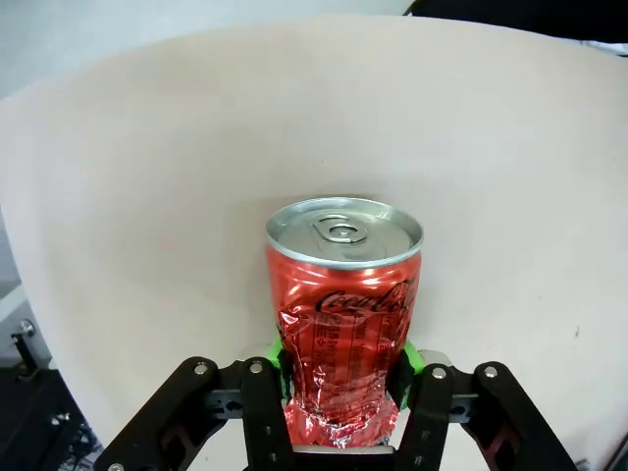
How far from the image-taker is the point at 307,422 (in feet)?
0.432

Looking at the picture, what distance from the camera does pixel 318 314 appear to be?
11.2cm

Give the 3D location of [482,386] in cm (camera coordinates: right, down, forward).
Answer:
(5.4, 4.4, 9.5)

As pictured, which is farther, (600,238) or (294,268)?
(600,238)

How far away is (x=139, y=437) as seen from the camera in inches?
2.96

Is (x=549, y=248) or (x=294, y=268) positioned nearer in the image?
(x=294, y=268)

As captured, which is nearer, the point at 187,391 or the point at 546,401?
the point at 187,391

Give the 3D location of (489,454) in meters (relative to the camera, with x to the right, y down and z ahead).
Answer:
(0.057, 0.066, 0.087)

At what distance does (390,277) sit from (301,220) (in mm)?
39

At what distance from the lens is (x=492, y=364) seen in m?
0.103

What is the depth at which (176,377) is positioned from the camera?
0.329ft

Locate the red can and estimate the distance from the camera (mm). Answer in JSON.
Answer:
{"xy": [342, 315], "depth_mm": 111}

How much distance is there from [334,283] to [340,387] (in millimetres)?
44

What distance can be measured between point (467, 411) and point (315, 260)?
0.070 metres

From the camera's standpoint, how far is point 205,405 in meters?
0.100

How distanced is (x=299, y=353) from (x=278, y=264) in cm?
3.3

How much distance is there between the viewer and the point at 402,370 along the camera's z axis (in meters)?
0.121

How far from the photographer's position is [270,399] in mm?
93
